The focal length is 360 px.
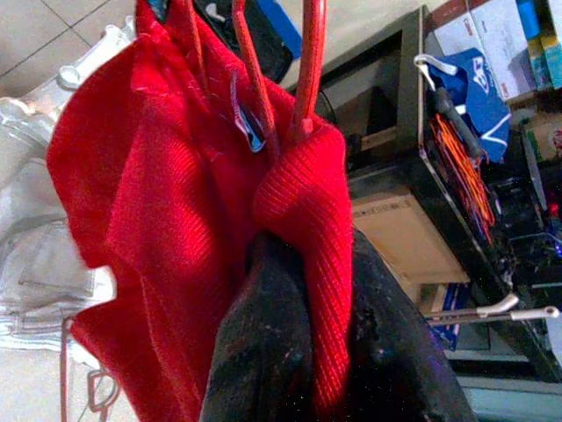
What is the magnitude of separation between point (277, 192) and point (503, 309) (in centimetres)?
116.8

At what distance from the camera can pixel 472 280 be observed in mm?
1088

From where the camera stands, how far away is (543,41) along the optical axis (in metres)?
1.123

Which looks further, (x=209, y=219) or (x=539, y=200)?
(x=539, y=200)

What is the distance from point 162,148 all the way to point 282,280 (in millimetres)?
71

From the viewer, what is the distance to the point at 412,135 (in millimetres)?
804

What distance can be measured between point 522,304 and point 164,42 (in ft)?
4.118

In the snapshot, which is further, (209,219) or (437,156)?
(437,156)

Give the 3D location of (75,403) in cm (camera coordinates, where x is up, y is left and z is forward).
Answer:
(-41.2, 43.1, 73.9)

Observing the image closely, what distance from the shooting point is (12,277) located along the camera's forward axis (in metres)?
0.688

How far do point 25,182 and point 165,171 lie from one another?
837 mm

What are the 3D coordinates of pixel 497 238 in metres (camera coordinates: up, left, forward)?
(-0.095, -0.659, 1.066)

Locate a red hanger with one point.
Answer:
[307, 70]

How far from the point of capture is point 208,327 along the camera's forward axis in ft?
0.277

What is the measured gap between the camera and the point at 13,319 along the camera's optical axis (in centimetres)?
67.1

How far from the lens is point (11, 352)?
68.6cm

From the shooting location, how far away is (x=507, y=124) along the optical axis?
3.496ft

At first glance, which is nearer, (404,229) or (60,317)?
(60,317)
